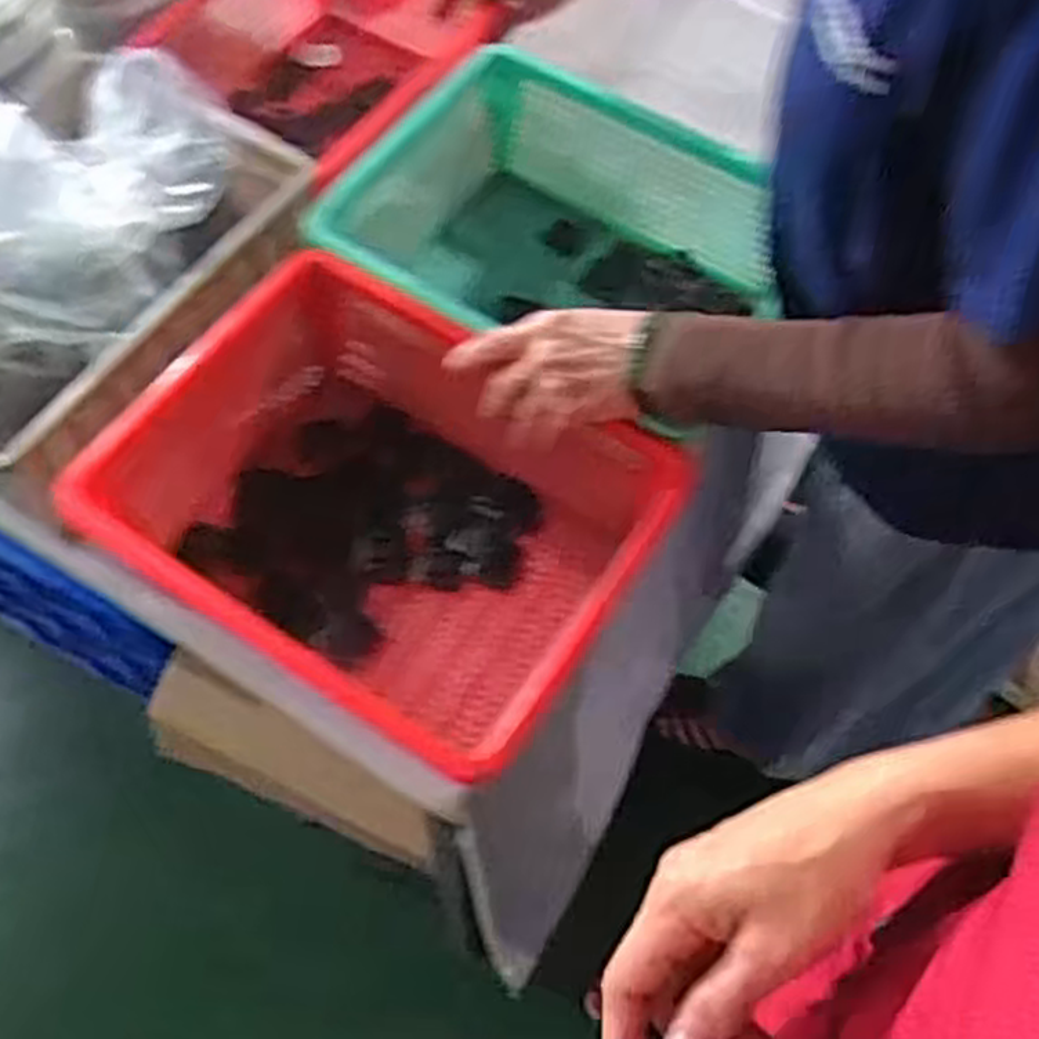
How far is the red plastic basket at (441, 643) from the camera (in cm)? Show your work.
Edges: (169, 364), (591, 640)
Actual span ≈ 31.6 cm
Apparent span = √((591 − 169)² + (640 − 364)²) = 504 px
Focal length ≈ 1070 px
Distance from the camera = focal length × actual span / apparent span = 1070 × 31.6 / 504 = 67.1 cm
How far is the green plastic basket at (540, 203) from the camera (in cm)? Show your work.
Edges: (381, 136), (779, 313)
Actual span ≈ 32.1 cm
Apparent span = √((779 − 381)² + (313 − 136)²) = 436 px
Distance from the camera = focal length × actual span / apparent span = 1070 × 32.1 / 436 = 78.8 cm
